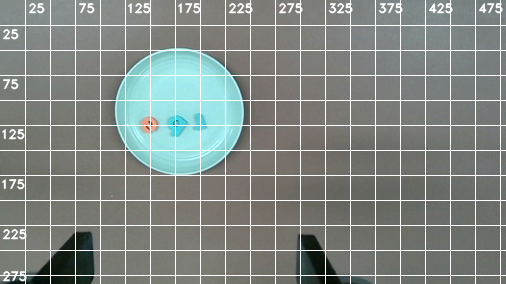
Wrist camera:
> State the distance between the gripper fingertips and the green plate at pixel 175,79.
40.7 centimetres.
